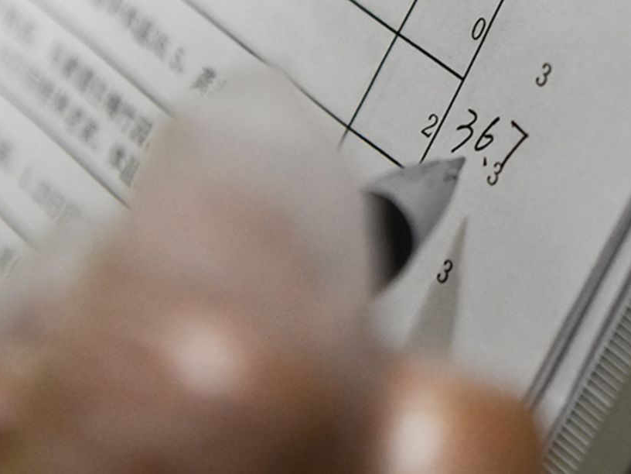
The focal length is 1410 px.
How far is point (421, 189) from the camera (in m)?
0.129
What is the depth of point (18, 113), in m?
0.157
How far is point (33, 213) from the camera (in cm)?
15.1
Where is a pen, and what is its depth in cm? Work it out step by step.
Position in the image: (411, 209)
Endpoints: (380, 280), (437, 160)
Apparent span = √((437 − 380)² + (280 − 160)²) = 133 px
True span ≈ 1.2 cm
Distance from the camera = focal length × true span / apparent span = 1410 × 1.2 / 133 = 12.7 cm
